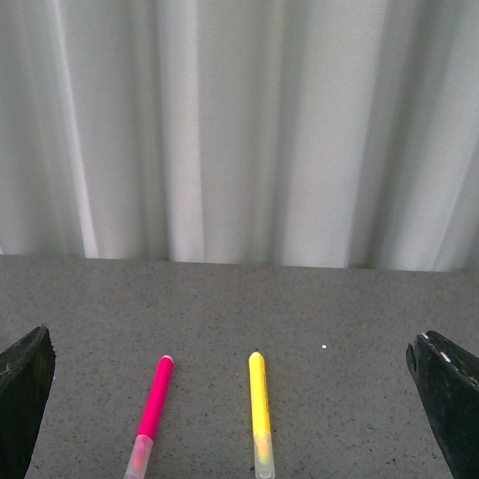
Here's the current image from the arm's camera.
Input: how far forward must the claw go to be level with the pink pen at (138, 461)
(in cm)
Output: ~13.7 cm.
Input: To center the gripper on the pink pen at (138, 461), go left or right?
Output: Left.
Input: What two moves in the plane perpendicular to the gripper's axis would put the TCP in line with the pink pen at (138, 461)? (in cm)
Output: 5.1 cm left and 25.2 cm down.
